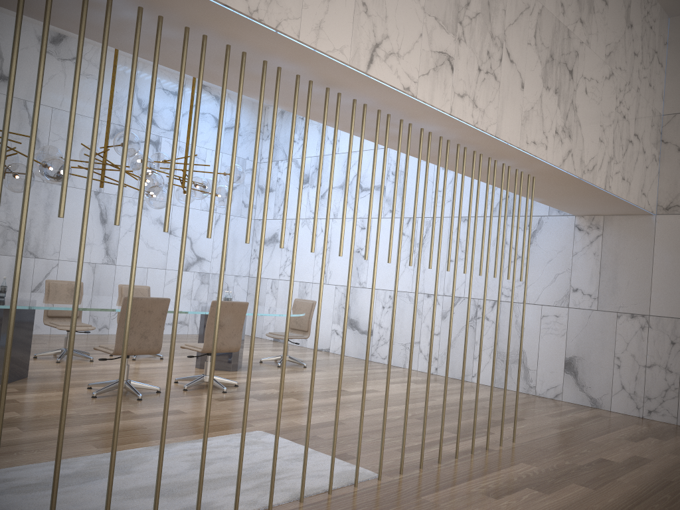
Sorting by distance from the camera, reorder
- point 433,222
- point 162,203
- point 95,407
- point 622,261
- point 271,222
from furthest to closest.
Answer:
point 271,222 → point 622,261 → point 162,203 → point 95,407 → point 433,222

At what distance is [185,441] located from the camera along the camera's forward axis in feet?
14.5

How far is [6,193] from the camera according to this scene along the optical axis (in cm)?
928

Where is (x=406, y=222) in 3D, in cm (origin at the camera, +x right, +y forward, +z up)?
(112, 995, 54)

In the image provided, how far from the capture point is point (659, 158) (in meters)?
7.32

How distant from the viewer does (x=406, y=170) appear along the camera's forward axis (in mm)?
4074

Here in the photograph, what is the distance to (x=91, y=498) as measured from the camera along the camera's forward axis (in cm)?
319

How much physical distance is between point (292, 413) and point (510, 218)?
4.65 meters

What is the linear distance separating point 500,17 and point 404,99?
1284mm

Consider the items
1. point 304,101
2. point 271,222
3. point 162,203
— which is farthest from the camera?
point 271,222

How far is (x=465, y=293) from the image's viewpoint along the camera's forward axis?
9037mm

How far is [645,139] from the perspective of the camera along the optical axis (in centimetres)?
689

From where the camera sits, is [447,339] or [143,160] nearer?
[143,160]

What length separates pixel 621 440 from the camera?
5846 millimetres

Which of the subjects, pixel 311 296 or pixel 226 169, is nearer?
pixel 226 169

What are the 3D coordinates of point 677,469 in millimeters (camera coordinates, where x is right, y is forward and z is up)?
(2848, 4967, -1806)

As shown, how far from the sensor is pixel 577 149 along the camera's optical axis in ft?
18.0

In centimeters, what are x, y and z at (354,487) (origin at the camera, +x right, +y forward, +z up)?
(10, 379, -150)

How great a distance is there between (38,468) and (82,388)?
2557 mm

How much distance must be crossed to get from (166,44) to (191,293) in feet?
29.6

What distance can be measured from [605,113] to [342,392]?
4.22m

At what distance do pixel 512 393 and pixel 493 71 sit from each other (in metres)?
5.16

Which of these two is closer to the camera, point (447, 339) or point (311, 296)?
point (447, 339)
